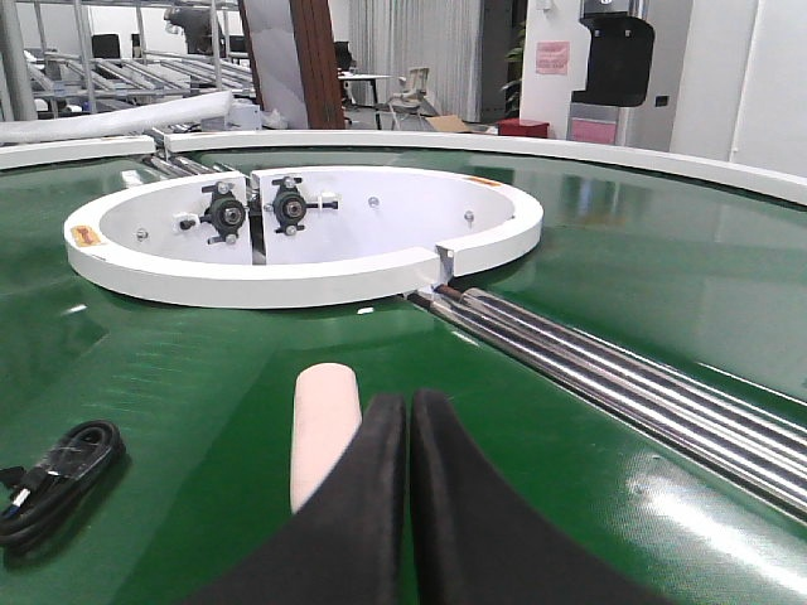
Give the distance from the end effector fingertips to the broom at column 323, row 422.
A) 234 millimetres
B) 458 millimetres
A)
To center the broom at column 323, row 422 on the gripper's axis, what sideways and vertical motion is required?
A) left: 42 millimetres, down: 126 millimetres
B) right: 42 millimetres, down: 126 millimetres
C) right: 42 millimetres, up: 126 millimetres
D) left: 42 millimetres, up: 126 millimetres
A)
